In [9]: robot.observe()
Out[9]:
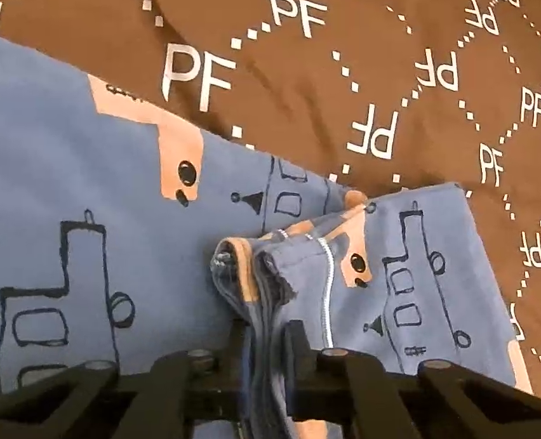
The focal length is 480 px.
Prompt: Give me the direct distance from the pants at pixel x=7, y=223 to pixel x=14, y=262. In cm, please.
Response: 1.2 cm

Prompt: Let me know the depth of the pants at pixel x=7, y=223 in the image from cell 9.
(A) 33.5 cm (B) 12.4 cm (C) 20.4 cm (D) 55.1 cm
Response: B

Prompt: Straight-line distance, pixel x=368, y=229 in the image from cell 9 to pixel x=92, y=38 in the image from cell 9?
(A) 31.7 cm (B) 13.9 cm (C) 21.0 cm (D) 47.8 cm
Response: B

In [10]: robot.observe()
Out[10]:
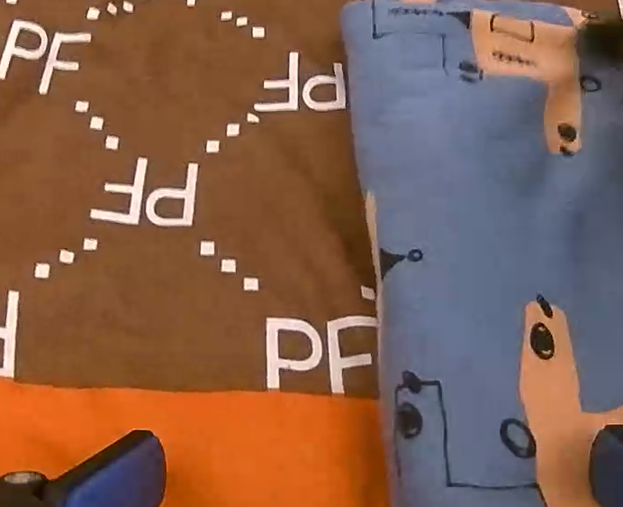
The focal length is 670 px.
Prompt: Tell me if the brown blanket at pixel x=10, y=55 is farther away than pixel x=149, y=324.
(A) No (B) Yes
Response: B

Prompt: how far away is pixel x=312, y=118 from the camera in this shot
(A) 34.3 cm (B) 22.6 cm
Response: B

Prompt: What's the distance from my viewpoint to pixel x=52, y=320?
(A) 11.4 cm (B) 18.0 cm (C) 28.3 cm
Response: B

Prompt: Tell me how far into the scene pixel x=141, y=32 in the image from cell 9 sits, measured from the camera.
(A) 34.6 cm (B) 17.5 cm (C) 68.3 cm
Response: B

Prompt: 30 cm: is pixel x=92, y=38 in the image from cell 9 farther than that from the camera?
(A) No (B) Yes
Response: A

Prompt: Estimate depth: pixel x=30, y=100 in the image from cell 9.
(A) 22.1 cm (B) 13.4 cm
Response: B

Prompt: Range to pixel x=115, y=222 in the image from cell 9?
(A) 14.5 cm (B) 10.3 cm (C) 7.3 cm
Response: A

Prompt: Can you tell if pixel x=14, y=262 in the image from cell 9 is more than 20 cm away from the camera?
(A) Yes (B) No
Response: B

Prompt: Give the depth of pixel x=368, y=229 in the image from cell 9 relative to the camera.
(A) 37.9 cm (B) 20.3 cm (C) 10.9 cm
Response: B

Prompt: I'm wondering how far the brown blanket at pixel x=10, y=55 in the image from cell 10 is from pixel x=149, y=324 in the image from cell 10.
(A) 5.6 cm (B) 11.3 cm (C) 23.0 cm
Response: B

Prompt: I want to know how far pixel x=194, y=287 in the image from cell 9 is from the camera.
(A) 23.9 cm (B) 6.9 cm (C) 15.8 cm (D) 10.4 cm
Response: C

